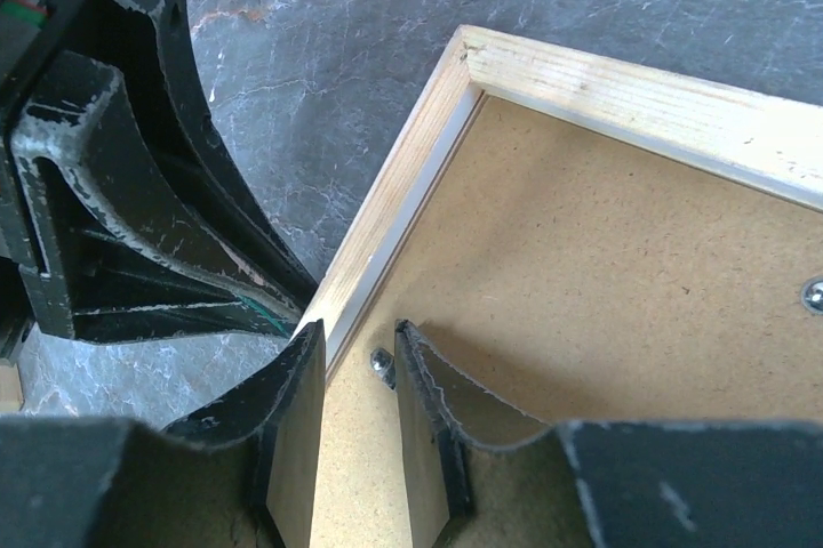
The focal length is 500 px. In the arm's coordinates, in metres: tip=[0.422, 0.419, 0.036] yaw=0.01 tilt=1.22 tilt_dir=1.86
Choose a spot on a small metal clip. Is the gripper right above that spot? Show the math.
Small metal clip: at (381, 363)
Going straight down, the gripper lands at: (385, 335)
Offset right in the image ≈ -0.002 m
Offset up in the image ≈ -0.009 m
Image right, in the arm's axes = (cos(yaw), sin(yaw)) = (cos(0.01), sin(0.01)) = (1.000, 0.010)
Image up, in the arm's axes = (-sin(yaw), cos(yaw)) = (-0.010, 1.000)
Move = offset right * image right + offset up * image up = -0.002 * (1.000, 0.010) + (-0.009) * (-0.010, 1.000) = (-0.002, -0.009) m
Target = tip + move = (0.422, 0.419) + (-0.002, -0.009) = (0.420, 0.410) m
Length of the move = sqrt((-0.002)^2 + (-0.009)^2) = 0.009 m
Lined up (within 0.02 m)? 0.009 < 0.02, so yes
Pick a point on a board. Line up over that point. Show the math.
Board: at (591, 263)
Going straight down, the gripper lands at: (385, 335)
Offset right in the image ≈ 0.065 m
Offset up in the image ≈ 0.012 m
Image right, in the arm's axes = (cos(yaw), sin(yaw)) = (cos(0.01), sin(0.01)) = (1.000, 0.010)
Image up, in the arm's axes = (-sin(yaw), cos(yaw)) = (-0.010, 1.000)
Move = offset right * image right + offset up * image up = 0.065 * (1.000, 0.010) + 0.012 * (-0.010, 1.000) = (0.065, 0.013) m
Target = tip + move = (0.422, 0.419) + (0.065, 0.013) = (0.487, 0.432) m
Length of the move = sqrt(0.065^2 + 0.013^2) = 0.066 m
Lined up before the move (within 0.02 m)? 0.066 >= 0.02, so no
